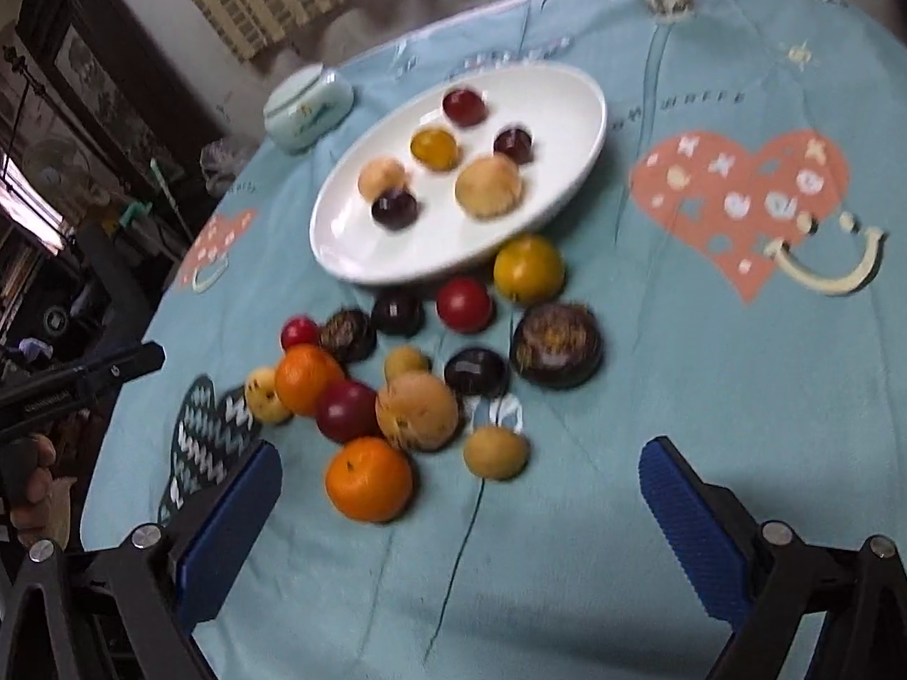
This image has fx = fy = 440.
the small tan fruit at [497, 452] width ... 3 centimetres.
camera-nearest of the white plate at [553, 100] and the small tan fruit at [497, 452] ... The small tan fruit.
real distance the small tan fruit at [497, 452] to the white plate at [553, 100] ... 28 centimetres.
